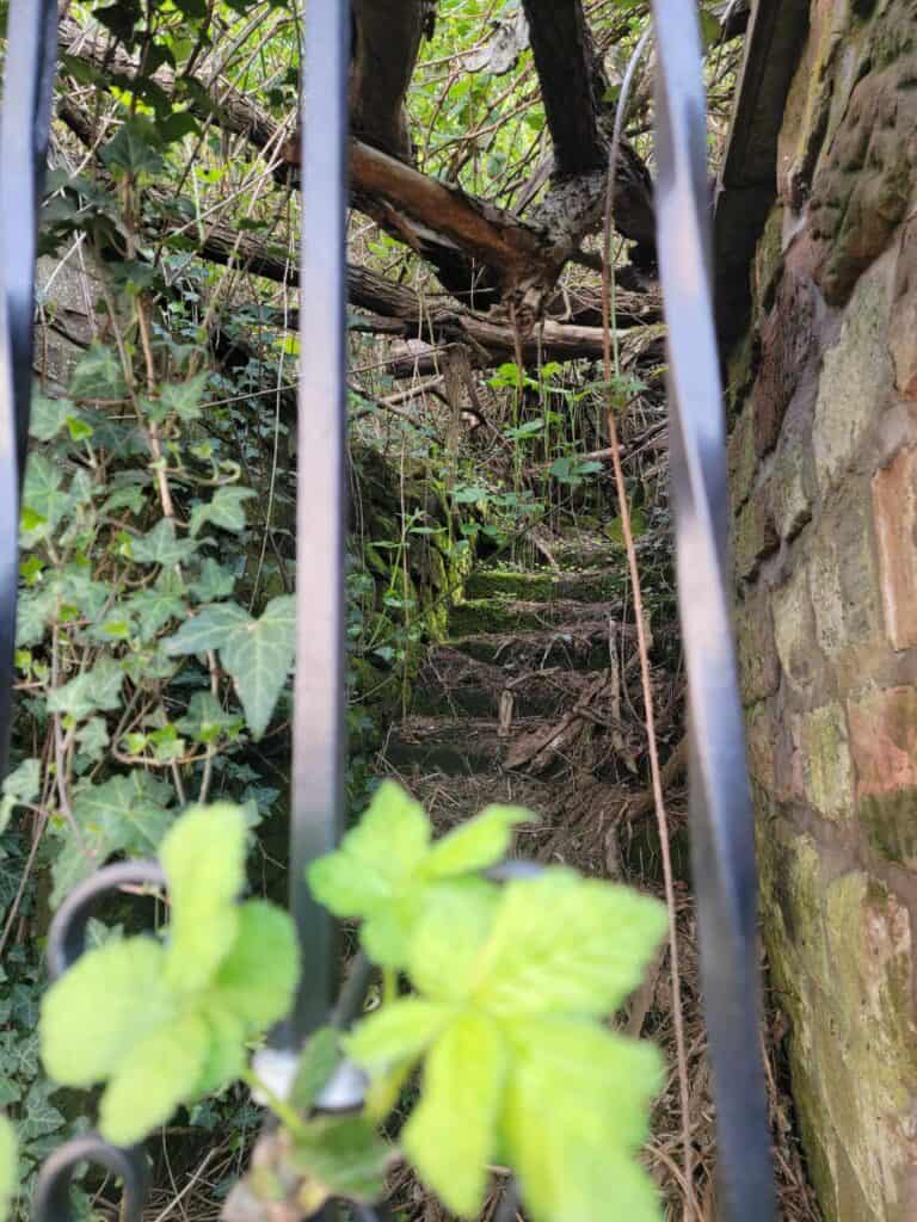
Looking at the stone staircase at (530, 707), how wide is it?
Answer:
3 feet
camera to the stone staircase at (530, 707) distance pls
Answer:
14 feet
